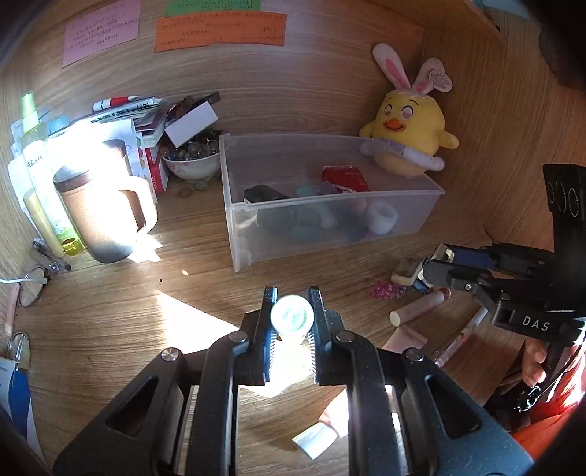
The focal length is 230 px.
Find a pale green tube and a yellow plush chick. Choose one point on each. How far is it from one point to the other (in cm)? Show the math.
Pale green tube: pixel (292, 318), depth ≈ 9.1 cm
Yellow plush chick: pixel (408, 137), depth ≈ 32.6 cm
Offset in the image plane ≈ 28.9 cm
Depth offset = 32.6 - 9.1 = 23.5 cm
Distance = sqrt(offset in the image plane^2 + depth offset^2) = sqrt(28.9^2 + 23.5^2) = 37.2 cm
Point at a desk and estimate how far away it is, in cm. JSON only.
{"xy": [109, 322], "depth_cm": 14.8}
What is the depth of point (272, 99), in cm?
34.0
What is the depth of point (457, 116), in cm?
31.2
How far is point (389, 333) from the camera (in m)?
0.179
